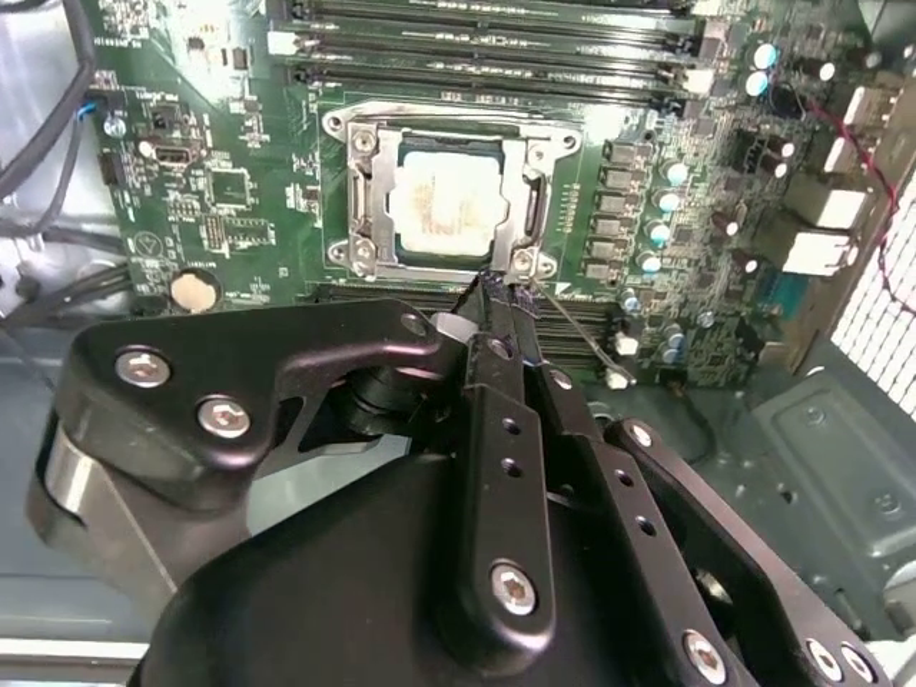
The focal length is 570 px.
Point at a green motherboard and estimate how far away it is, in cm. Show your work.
Position in the image: (304, 150)
Edges: (112, 193), (863, 193)
Size in the image = 863 − 112 = 751 px
Physical size ≈ 30.1 cm
Depth = focal length × physical size / size in the image = 570 × 30.1 / 751 = 22.8 cm
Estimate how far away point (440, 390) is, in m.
0.11
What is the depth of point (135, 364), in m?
0.07
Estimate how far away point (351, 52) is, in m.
0.21
